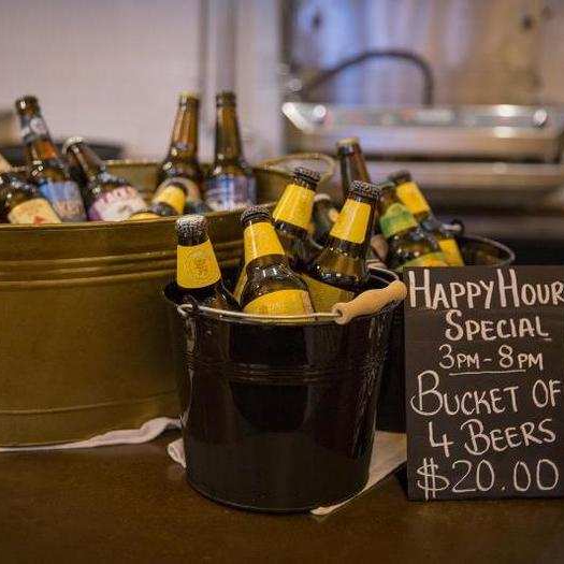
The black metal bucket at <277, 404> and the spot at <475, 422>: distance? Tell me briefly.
Just about 202 millimeters.

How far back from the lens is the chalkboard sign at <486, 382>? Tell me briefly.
Looks like 1167 millimeters.

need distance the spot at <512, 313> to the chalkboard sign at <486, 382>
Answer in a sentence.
They're about 71 millimeters apart.

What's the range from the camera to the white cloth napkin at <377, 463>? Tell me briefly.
1220 millimeters.

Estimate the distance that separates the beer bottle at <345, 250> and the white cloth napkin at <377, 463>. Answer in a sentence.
They're about 211 millimeters apart.

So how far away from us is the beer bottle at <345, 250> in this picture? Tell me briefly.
Looks like 1207 millimeters.

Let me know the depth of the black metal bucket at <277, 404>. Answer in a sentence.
I'd estimate 1086 millimeters.

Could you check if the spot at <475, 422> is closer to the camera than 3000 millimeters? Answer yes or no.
yes

